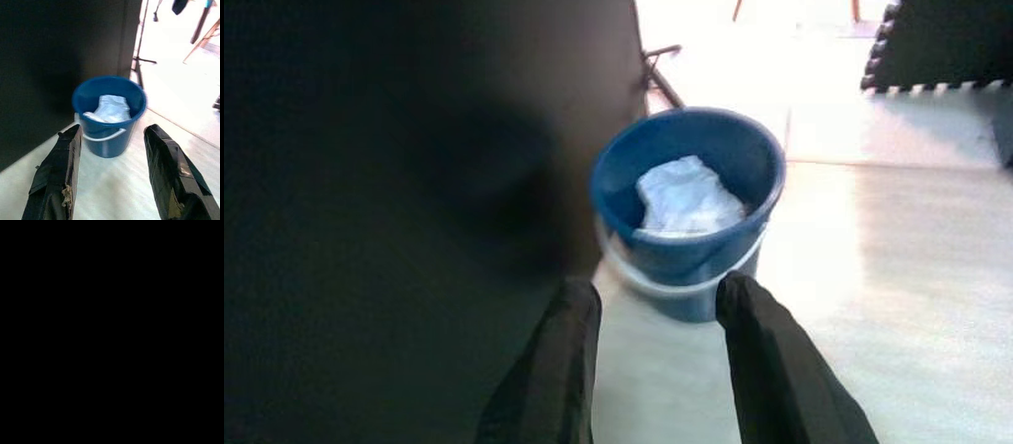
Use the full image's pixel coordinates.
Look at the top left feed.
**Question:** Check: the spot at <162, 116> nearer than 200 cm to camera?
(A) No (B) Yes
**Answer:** B

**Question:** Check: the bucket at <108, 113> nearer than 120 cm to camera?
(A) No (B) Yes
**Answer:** B

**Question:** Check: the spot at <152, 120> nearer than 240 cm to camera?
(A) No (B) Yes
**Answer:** B

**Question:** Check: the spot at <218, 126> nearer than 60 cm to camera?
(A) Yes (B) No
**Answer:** B

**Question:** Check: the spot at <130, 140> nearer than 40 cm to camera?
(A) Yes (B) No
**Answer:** B

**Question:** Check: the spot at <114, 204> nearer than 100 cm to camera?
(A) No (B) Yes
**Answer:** B

